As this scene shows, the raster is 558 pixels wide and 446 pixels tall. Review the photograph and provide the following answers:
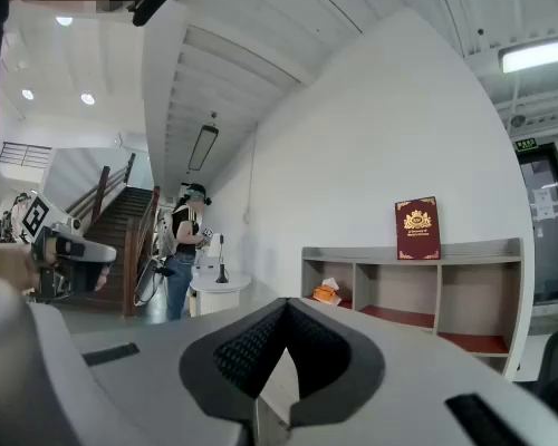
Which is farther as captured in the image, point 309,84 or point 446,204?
point 309,84

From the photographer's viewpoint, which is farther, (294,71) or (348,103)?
(294,71)

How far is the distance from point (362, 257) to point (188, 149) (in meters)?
3.077

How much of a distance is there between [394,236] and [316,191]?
0.555m

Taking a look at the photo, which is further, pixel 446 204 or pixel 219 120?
pixel 219 120

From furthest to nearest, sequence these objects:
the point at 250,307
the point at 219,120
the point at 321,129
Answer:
1. the point at 219,120
2. the point at 321,129
3. the point at 250,307

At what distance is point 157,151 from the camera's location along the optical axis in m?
2.324

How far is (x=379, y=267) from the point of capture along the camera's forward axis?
65.2 centimetres

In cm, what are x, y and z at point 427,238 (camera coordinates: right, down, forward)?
(51.8, 5.5, 46.1)

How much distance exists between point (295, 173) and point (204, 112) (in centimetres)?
157.5

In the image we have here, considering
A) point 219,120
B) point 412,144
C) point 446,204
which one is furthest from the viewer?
point 219,120

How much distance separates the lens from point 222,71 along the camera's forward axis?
1271 mm

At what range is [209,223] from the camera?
3.479m

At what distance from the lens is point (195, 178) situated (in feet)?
12.184

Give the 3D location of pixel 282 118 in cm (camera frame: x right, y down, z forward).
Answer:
(2.8, -104.5, 151.8)

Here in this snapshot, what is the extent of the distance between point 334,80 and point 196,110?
66.24 inches

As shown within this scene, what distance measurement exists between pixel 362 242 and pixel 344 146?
22.05 inches

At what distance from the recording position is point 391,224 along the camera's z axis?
0.634 m

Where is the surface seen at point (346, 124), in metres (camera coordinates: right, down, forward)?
(0.400, -0.597, 0.875)

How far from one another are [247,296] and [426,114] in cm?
198.0

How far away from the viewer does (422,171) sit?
533 millimetres

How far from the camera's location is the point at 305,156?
1163 mm

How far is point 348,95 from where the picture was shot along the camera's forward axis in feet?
2.853
